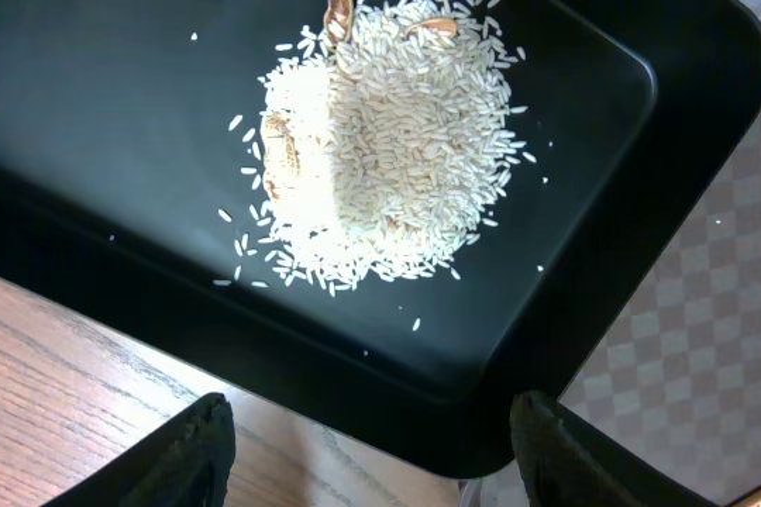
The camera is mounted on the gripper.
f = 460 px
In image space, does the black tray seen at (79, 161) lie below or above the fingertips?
above
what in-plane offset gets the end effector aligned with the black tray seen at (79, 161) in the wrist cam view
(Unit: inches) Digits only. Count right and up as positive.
(-4.4, 1.1)
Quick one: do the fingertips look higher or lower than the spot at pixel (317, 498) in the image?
higher
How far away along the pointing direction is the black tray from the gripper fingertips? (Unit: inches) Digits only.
4.1
